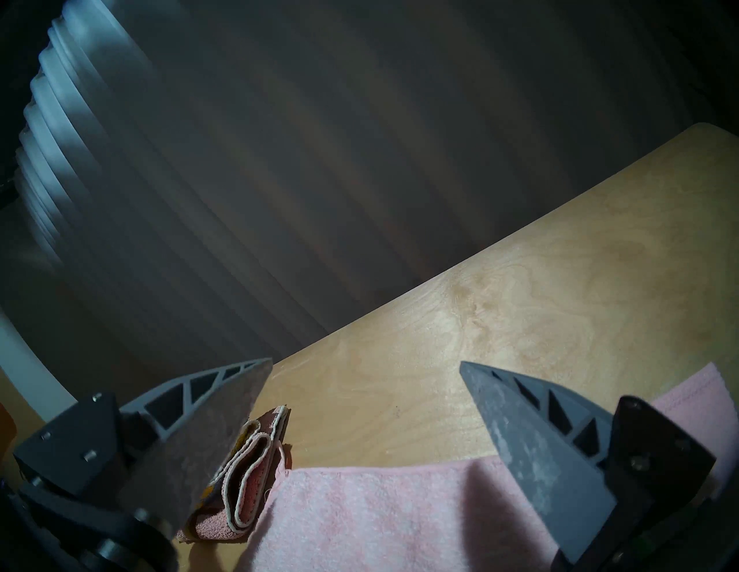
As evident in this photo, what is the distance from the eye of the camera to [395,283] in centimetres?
100.6

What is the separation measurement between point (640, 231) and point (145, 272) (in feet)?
5.698

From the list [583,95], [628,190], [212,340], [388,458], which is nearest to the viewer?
[388,458]

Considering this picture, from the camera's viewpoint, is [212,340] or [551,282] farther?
[212,340]

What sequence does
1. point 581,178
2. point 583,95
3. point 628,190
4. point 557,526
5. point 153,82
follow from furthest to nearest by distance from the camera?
point 153,82
point 581,178
point 583,95
point 628,190
point 557,526

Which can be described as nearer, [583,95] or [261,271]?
[583,95]

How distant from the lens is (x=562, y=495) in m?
0.052

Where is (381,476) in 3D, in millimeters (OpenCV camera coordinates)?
(11, 132, 181)

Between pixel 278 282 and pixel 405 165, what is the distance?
67.7 cm

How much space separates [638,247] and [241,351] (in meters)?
1.562

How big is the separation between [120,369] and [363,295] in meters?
1.971

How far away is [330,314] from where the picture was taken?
3.803ft

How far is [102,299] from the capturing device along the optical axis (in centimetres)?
156.7

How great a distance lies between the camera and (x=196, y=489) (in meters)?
0.062

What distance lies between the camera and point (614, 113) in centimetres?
55.2

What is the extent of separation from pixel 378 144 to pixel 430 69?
0.757 feet

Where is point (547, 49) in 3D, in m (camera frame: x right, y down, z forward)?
(0.430, -0.555, 0.529)

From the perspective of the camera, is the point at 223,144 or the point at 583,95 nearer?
the point at 583,95

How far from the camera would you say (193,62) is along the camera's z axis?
750mm

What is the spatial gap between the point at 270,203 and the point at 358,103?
439 millimetres

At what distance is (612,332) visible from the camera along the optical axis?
0.488 feet

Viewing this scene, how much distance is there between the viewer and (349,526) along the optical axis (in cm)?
16.3

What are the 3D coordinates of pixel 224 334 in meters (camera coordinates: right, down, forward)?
(-0.718, 0.255, 1.391)
